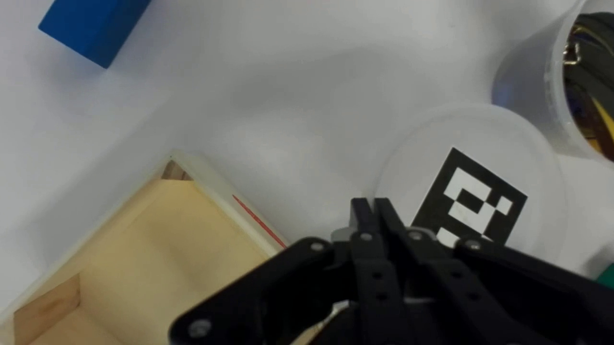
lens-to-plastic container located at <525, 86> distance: 24.3 cm
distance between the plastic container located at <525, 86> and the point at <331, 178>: 14.7 cm
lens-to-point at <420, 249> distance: 11.9 cm
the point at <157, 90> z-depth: 23.6 cm
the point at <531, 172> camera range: 18.3 cm
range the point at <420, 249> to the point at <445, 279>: 2.4 cm
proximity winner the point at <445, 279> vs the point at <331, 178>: The point at <445, 279>
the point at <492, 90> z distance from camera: 26.4 cm
